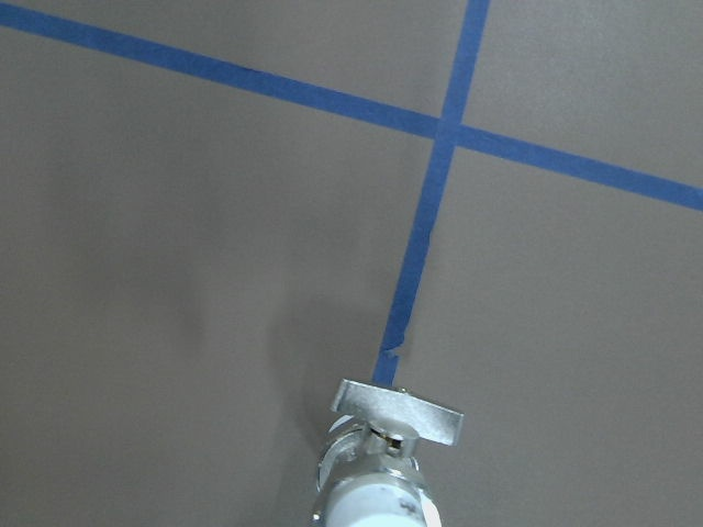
depth from camera for pixel (444, 273)
A) 408 mm
B) 84 mm
C) 241 mm
D) 143 mm
C) 241 mm
In this picture, how far from the camera is pixel (226, 340)?
A) 440 mm
B) 812 mm
C) 239 mm
D) 1498 mm
C) 239 mm
How much distance separates the camera from pixel (642, 475)?
A) 514 mm
B) 1062 mm
C) 120 mm
D) 249 mm
D) 249 mm
How far back from the lens is pixel (575, 138)?
A) 493 mm
B) 241 mm
B) 241 mm
I'd like the distance from the camera to pixel (467, 407).
A) 144 mm
B) 244 mm
C) 414 mm
B) 244 mm
i need the depth for pixel (488, 145)
A) 478 mm
B) 120 mm
C) 240 mm
C) 240 mm
